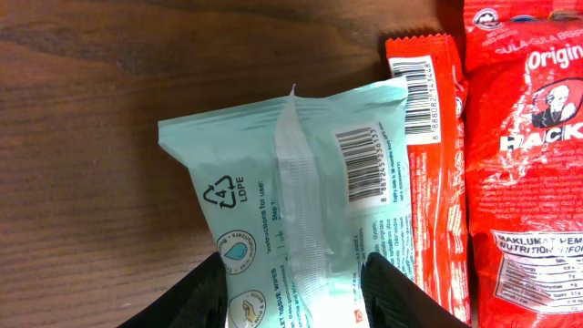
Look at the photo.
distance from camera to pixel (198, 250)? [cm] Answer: 11.3 cm
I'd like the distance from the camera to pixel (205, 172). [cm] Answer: 8.9 cm
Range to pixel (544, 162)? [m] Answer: 0.103 m
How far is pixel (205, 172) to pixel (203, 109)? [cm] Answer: 2.9 cm
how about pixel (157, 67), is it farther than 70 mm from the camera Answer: Yes
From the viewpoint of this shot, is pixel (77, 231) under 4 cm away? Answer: No
